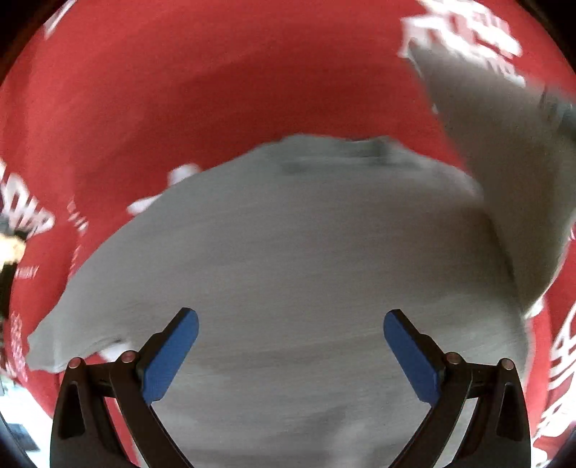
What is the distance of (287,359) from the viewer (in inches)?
6.04

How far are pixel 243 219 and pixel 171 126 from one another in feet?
0.512

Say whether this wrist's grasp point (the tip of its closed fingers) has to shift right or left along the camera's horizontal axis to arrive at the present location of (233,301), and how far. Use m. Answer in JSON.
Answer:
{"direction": "left", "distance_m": 0.045}

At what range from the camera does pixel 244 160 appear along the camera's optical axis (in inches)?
8.73

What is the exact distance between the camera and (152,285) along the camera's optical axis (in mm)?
192

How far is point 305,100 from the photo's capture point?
0.681 ft

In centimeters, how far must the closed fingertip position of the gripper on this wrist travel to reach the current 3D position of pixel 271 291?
5.0

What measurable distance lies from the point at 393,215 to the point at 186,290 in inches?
8.13

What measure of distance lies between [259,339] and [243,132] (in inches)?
8.13

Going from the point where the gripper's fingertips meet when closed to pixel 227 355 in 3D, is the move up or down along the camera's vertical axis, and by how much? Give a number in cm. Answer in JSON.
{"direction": "down", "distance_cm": 5.4}

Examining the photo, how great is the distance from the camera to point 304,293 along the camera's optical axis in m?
0.175

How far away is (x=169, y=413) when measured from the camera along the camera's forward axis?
13.5cm

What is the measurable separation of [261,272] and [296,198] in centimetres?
7.8

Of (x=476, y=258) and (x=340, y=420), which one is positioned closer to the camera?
(x=340, y=420)

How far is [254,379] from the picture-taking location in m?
0.148

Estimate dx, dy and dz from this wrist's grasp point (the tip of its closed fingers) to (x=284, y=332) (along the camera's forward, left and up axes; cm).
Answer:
(3.3, 0.2, -3.3)

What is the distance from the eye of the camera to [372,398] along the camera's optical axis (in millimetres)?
128

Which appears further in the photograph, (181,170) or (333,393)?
(181,170)

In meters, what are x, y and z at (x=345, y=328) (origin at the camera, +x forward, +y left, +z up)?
(0.160, -0.044, -0.064)

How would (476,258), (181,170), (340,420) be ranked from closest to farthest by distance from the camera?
(340,420)
(476,258)
(181,170)

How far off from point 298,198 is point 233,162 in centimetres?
8.6

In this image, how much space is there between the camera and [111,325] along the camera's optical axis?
6.99 inches

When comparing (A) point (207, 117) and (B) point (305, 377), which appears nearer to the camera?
(B) point (305, 377)

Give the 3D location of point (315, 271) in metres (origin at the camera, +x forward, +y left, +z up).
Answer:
(0.182, -0.023, -0.022)

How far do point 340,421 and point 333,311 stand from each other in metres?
0.090

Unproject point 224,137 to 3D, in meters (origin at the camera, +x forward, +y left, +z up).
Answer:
(0.220, 0.070, 0.119)

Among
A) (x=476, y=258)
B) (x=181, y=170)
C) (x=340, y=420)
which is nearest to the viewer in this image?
(x=340, y=420)
